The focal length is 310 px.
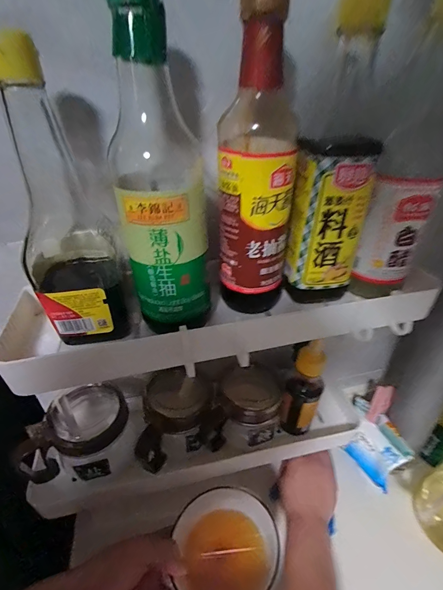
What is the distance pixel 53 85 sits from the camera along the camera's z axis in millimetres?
232

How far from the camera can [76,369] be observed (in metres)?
0.24

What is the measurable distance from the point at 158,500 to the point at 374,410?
1.106 feet

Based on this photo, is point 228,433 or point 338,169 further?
point 228,433

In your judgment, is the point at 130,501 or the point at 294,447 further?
the point at 130,501

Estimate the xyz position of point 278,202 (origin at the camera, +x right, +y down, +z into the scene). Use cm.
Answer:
(4.5, -7.3, 24.4)

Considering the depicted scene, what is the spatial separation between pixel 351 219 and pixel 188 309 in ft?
0.53

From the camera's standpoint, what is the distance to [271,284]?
11.32 inches

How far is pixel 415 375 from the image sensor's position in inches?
15.30

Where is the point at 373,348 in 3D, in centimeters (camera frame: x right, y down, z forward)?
(24.3, 8.6, 48.6)

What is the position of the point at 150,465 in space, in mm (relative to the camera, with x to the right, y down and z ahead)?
(-78, 188, 337)

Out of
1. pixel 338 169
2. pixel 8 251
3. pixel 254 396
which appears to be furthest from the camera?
pixel 254 396

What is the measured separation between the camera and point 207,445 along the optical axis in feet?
1.21

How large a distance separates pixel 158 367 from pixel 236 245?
0.12 metres

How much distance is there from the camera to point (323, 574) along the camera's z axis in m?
0.31

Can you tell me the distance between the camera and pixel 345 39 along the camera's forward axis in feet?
0.71

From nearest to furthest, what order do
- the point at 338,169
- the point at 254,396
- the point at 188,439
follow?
the point at 338,169
the point at 188,439
the point at 254,396

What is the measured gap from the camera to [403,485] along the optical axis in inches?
17.83

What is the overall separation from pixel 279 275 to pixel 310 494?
306mm

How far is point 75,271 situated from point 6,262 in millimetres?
59

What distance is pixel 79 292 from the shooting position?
239mm

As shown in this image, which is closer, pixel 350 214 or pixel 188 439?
pixel 350 214

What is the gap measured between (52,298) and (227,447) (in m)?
0.25
